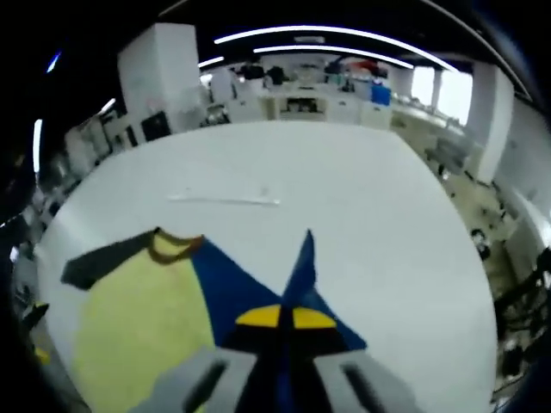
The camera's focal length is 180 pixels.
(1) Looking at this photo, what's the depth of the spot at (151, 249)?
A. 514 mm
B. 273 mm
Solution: B. 273 mm
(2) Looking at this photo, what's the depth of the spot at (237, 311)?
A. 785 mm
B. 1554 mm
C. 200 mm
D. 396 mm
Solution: C. 200 mm
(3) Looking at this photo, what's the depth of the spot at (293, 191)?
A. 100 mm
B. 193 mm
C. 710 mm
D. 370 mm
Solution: D. 370 mm
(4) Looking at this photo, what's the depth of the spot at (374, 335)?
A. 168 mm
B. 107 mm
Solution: A. 168 mm
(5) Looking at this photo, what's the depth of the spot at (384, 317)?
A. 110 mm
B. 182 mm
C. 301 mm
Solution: B. 182 mm
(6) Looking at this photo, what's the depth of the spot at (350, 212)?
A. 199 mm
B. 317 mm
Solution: B. 317 mm
